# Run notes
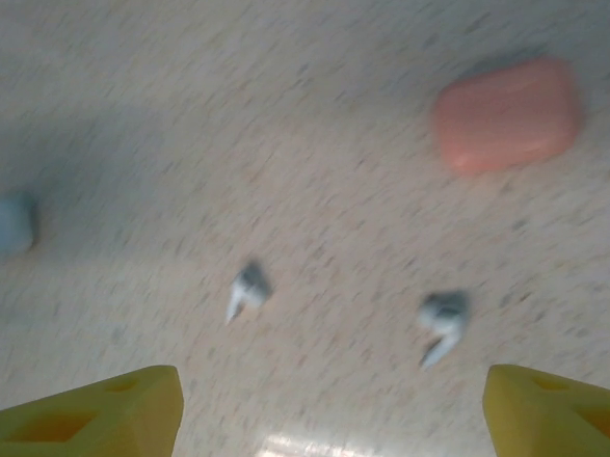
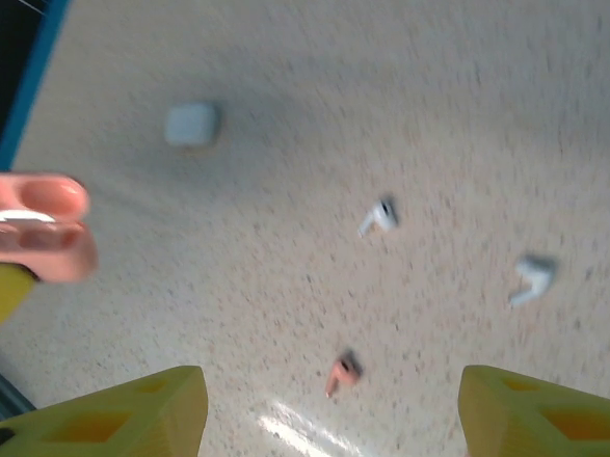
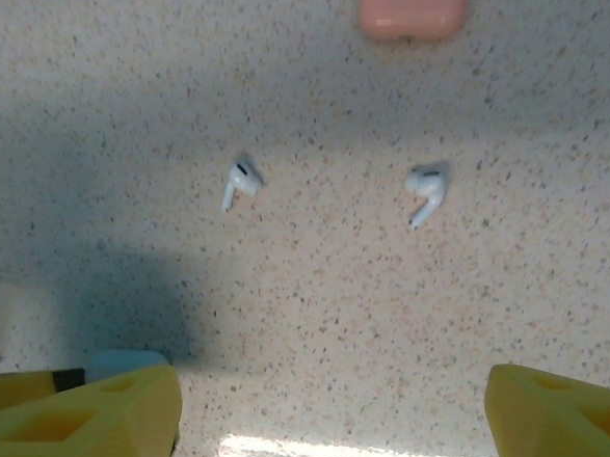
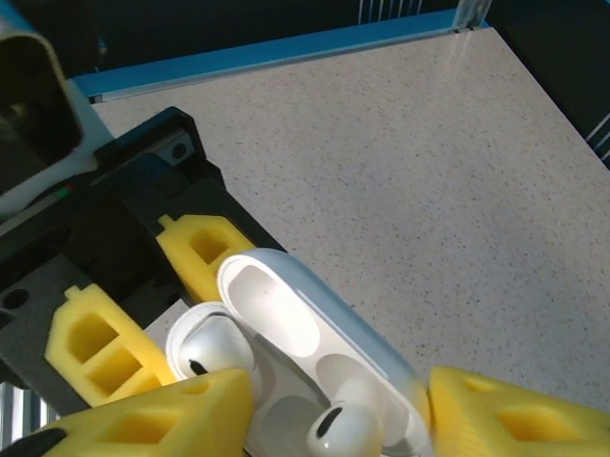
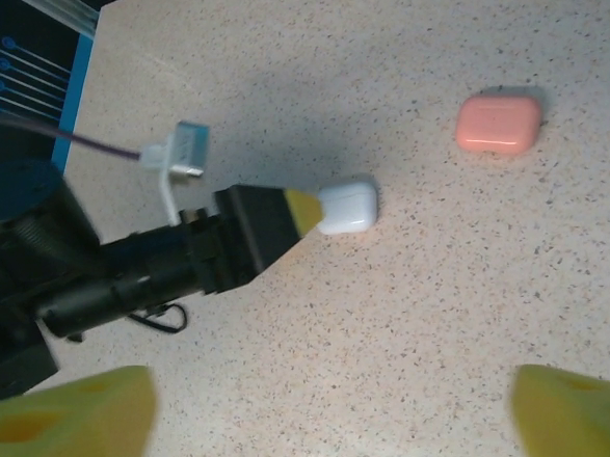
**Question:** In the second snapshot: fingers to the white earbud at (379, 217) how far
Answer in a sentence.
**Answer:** The white earbud at (379, 217) is located 21.9 cm from the end effector's fingertips.

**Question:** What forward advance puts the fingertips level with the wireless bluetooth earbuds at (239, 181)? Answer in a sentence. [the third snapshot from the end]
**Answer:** Depth-wise, along the approach, the wireless bluetooth earbuds at (239, 181) lies in front of the fingers by 16.6 cm.

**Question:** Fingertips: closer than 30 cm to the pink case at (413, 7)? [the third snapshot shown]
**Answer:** Yes.

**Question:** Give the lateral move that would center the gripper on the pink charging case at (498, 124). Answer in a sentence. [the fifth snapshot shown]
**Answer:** The lateral shift required before the jaws line up with the pink charging case at (498, 124) is 12.5 cm right.

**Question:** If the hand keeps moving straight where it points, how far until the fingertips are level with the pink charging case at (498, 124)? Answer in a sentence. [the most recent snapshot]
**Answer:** Along the tool axis, the pink charging case at (498, 124) sits beyond the tool tip by 23.8 cm.

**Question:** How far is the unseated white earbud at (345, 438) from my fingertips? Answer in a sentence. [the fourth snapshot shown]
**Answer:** The distance separating the unseated white earbud at (345, 438) from the fingertips is 1.7 cm.

